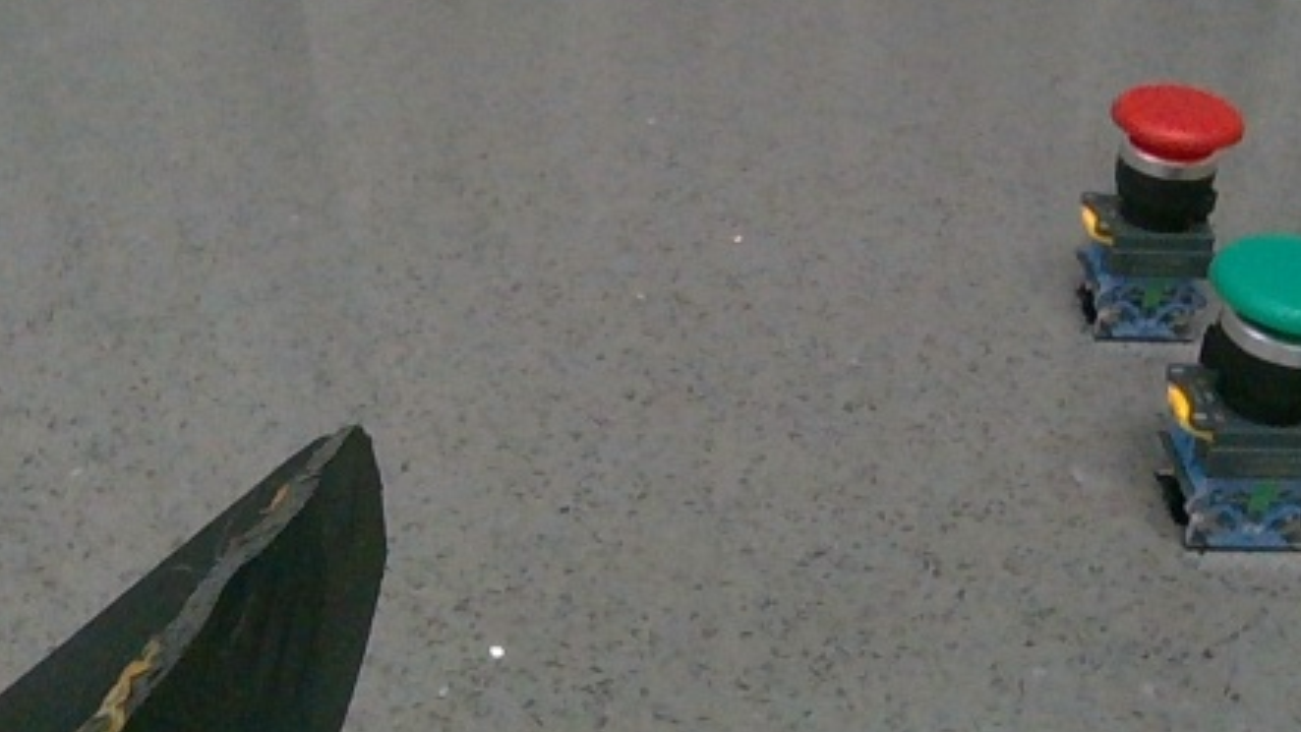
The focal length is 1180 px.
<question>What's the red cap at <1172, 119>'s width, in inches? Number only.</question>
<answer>1.4</answer>
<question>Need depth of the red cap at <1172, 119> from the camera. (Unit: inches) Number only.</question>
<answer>13.6</answer>
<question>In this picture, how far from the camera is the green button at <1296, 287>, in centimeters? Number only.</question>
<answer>26.6</answer>
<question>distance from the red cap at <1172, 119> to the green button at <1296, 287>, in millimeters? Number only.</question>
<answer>91</answer>
